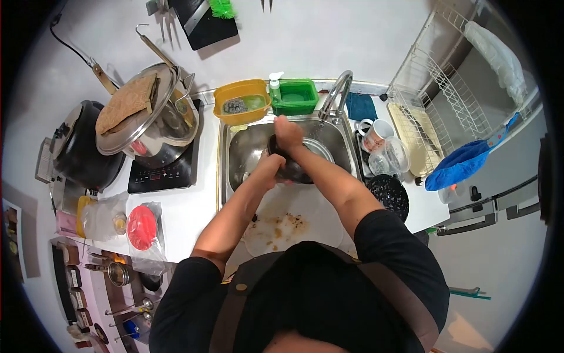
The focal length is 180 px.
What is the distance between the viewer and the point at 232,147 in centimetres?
62.0

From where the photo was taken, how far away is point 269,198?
0.512 m

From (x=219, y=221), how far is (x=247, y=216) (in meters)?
0.061

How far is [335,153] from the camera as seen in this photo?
644 millimetres

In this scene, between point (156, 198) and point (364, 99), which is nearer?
point (156, 198)

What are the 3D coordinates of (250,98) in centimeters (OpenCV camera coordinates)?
(-9.6, -29.4, 61.1)

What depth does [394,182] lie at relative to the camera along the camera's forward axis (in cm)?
47.6

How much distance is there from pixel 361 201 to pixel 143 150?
65.0 cm

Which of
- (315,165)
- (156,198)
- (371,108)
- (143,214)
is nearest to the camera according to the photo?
(315,165)

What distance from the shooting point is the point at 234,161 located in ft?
2.189

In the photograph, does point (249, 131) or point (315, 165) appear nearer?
point (315, 165)

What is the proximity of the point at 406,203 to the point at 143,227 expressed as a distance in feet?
2.743

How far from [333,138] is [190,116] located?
50.9 centimetres

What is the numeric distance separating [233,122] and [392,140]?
550 millimetres

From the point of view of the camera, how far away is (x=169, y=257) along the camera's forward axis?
1.500 ft

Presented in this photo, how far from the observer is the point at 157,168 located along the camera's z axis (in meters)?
0.503

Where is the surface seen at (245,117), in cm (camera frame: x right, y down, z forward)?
(-11.1, -21.3, 59.9)

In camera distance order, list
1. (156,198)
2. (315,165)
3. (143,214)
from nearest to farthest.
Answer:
(315,165) < (143,214) < (156,198)

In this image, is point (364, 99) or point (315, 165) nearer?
point (315, 165)

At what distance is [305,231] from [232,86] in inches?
21.13

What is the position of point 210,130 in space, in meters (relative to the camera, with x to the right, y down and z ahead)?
(-0.237, -0.169, 0.600)

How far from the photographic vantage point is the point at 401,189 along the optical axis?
1.529ft

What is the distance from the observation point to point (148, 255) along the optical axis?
0.437 meters
